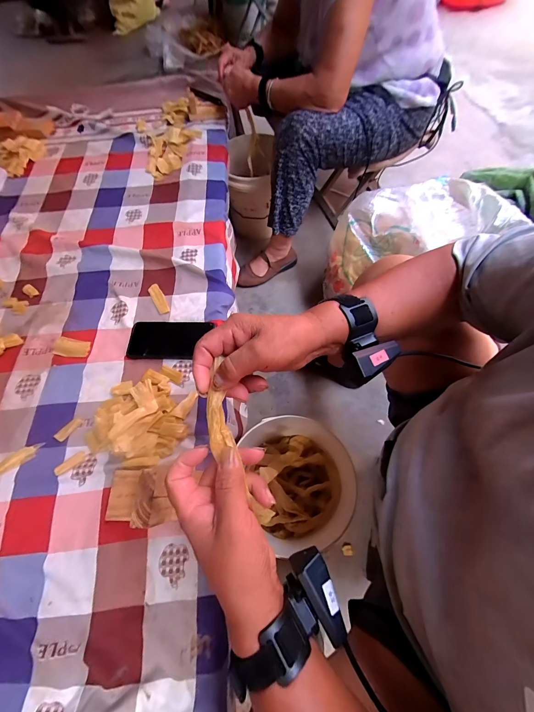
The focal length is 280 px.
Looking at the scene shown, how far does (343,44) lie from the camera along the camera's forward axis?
1.933 ft

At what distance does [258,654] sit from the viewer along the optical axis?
21.6 cm

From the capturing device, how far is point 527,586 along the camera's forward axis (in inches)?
7.16

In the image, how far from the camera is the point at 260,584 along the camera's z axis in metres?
0.234

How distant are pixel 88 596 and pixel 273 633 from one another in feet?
1.068

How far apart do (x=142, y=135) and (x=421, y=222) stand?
789 millimetres

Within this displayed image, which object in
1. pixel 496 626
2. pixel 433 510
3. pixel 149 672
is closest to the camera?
pixel 496 626

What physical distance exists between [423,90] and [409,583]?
1.034m

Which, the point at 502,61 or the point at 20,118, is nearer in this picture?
the point at 20,118

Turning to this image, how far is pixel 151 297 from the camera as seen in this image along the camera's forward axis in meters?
0.594

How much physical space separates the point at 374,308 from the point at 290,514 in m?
0.506

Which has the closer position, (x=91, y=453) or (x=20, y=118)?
(x=91, y=453)

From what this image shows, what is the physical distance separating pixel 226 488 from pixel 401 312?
0.257 m

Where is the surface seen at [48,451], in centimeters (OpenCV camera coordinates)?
(-36.3, 15.9, 47.3)

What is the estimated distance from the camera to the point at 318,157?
2.293ft

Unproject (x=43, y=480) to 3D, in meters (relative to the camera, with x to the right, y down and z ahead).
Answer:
(-0.358, 0.200, 0.456)

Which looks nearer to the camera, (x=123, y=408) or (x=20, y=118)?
(x=123, y=408)

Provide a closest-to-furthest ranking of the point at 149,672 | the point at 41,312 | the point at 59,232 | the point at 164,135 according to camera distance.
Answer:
the point at 149,672 < the point at 41,312 < the point at 59,232 < the point at 164,135

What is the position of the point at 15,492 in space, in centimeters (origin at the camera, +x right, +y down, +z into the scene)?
(-40.1, 21.7, 45.4)

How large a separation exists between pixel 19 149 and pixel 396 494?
120.1 cm

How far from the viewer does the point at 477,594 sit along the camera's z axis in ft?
0.707

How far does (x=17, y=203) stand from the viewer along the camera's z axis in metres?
0.735

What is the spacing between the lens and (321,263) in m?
1.051
